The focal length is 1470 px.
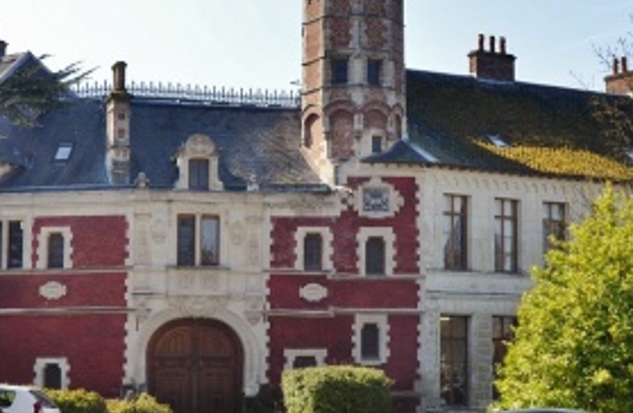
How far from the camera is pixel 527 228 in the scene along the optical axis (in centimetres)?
4418

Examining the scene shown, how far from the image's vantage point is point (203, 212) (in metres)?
42.3

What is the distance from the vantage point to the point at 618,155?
155 ft

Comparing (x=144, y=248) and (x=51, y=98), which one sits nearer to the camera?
(x=51, y=98)

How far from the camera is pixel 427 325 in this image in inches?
1656

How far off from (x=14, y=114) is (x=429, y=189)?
65.0 ft

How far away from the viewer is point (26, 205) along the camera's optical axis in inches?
1667

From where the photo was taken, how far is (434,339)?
42.0 m

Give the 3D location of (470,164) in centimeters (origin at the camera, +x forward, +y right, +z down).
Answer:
(4327, 456, -124)

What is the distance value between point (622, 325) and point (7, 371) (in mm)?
20053

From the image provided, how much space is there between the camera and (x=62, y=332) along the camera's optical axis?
41.8 meters

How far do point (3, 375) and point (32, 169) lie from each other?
613 centimetres

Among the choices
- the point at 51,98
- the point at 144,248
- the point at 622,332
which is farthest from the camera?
the point at 144,248

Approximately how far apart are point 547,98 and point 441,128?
5.66 metres

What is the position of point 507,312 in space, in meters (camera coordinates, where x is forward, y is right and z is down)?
(43.35, 5.64, 3.12)

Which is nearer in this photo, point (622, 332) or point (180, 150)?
point (622, 332)

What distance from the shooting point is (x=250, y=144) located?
44460 millimetres

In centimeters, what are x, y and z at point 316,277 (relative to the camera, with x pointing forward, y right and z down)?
(4254, 0, 207)

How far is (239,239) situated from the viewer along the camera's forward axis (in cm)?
4241

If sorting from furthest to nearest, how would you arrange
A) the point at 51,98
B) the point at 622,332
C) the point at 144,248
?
the point at 144,248, the point at 622,332, the point at 51,98

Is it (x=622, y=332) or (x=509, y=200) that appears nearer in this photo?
(x=622, y=332)

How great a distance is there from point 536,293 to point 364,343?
11289 millimetres

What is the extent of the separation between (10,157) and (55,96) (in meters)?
20.1
